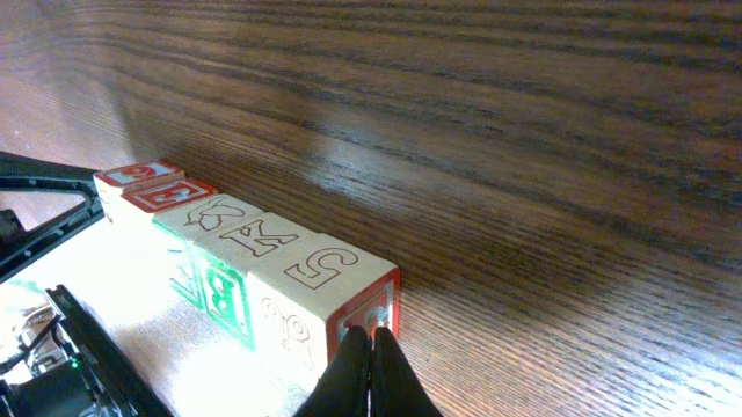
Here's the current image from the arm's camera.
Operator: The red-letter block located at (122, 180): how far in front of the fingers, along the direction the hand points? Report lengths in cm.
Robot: approx. 7.9 cm
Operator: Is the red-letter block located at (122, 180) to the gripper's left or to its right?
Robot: left
